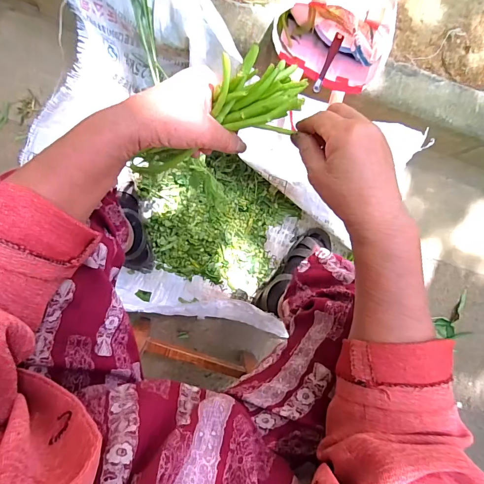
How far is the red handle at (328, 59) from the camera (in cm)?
65.5
